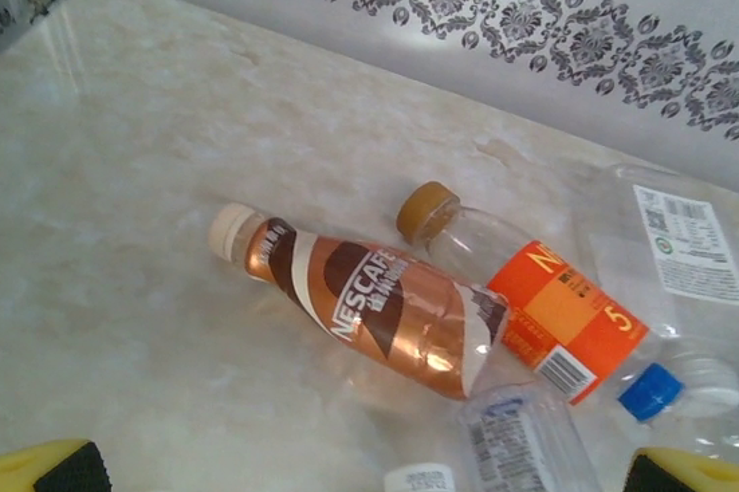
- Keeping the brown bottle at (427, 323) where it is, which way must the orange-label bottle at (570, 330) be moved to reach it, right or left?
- left
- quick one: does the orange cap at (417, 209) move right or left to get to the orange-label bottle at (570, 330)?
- right
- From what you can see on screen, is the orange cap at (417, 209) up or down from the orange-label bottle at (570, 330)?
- up
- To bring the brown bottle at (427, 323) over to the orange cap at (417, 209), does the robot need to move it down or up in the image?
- up
